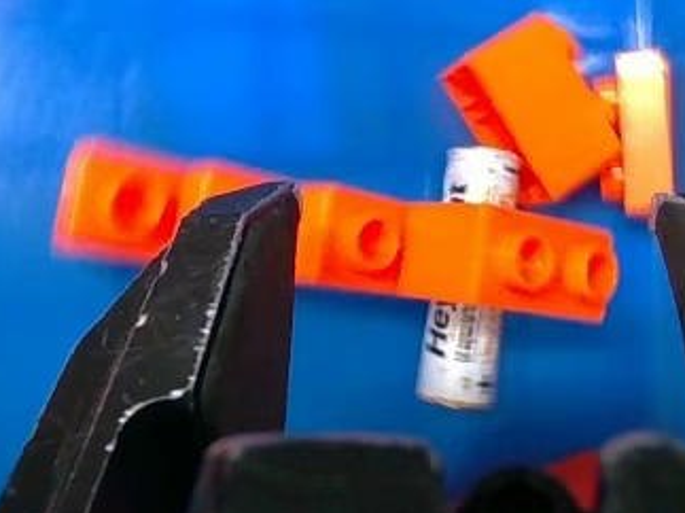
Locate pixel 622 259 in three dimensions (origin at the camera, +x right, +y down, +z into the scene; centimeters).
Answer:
(5.7, 0.1, 16.6)

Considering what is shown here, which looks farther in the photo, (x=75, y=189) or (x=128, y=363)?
(x=75, y=189)

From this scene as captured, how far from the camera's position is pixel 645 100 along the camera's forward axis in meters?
0.156

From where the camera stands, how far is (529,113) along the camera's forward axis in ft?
0.498

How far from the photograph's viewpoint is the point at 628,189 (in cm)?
15.7

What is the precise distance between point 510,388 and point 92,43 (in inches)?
3.91

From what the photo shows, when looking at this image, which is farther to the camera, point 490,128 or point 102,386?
point 490,128

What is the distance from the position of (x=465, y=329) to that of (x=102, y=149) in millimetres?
71

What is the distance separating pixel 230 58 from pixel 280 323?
2.41 inches

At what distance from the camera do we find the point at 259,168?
0.502 feet

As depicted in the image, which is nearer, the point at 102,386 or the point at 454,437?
the point at 102,386

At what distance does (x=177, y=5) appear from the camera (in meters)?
0.150

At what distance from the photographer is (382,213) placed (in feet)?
0.448

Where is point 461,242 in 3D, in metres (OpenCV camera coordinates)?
(0.019, -0.002, 0.131)

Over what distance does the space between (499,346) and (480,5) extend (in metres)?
0.068

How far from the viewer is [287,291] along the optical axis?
11.9cm

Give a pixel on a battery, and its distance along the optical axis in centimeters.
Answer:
(461,357), 15.3 centimeters

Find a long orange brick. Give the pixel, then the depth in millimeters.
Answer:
(344, 236), 134 millimeters

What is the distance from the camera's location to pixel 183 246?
82mm
